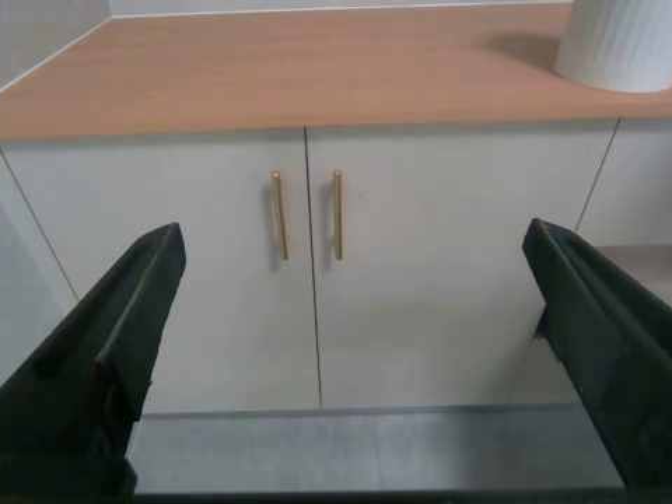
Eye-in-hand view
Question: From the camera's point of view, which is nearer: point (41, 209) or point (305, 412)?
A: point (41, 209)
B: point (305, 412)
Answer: A

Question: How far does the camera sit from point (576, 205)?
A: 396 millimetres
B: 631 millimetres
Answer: B

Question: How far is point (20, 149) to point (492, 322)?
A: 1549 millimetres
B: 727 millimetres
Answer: B

